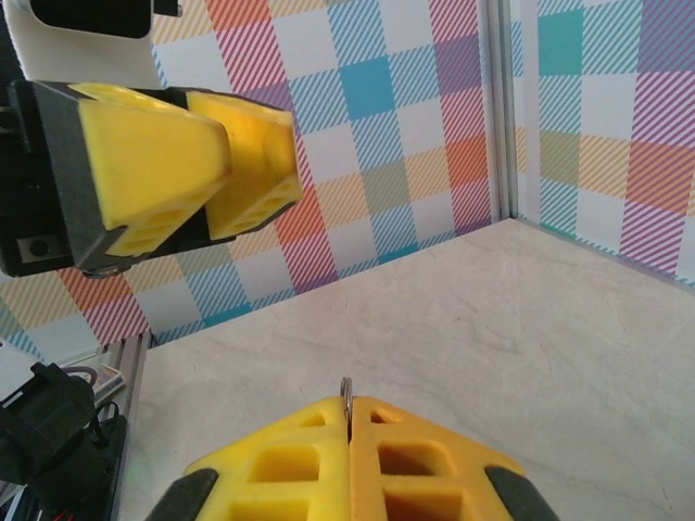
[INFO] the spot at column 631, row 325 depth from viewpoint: 50.4 cm
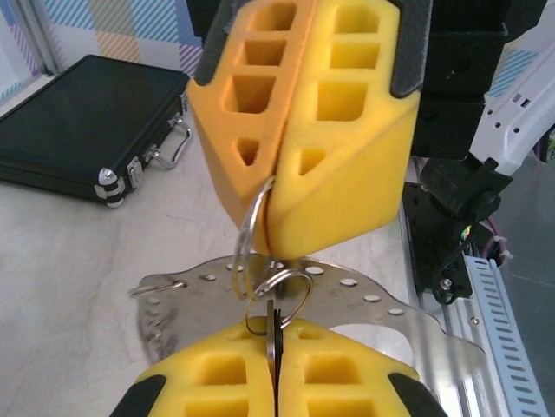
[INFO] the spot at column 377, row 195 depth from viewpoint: 7.4 cm
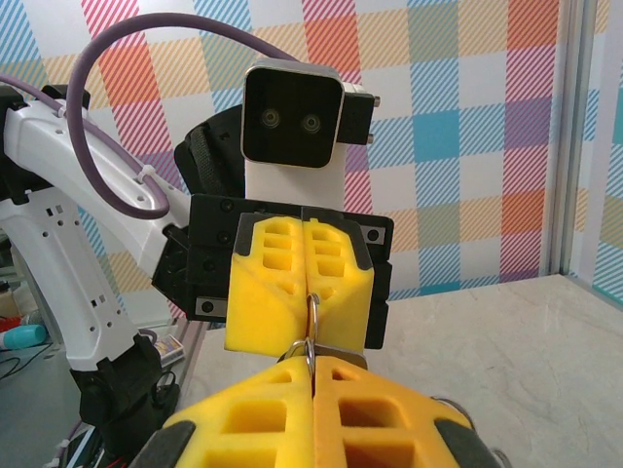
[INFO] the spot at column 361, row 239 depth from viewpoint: 15.4 cm
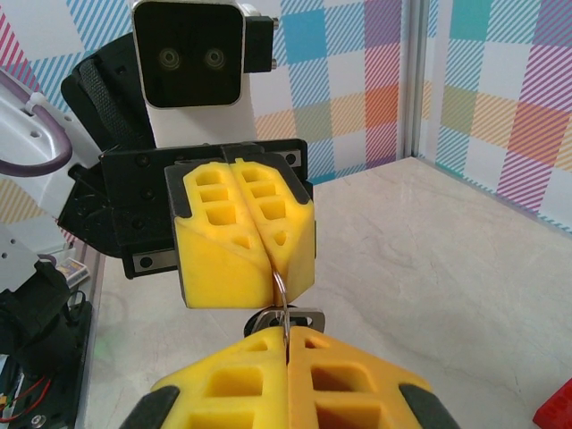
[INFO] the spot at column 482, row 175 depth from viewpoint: 70.7 cm
